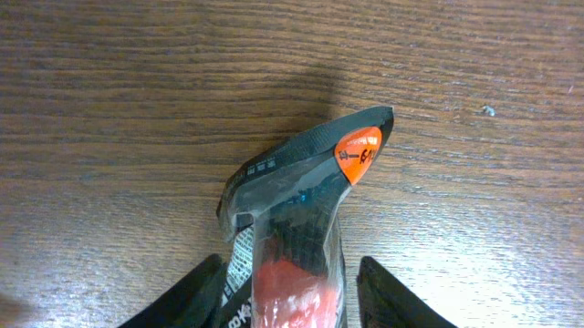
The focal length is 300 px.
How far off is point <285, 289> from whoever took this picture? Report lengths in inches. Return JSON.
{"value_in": 2.9}
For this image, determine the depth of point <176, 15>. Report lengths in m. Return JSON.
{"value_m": 0.113}
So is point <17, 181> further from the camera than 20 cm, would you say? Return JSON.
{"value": false}
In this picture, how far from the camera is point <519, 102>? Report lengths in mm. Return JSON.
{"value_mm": 122}
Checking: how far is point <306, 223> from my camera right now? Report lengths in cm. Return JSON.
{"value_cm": 8.2}
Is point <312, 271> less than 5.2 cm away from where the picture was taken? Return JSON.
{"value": false}
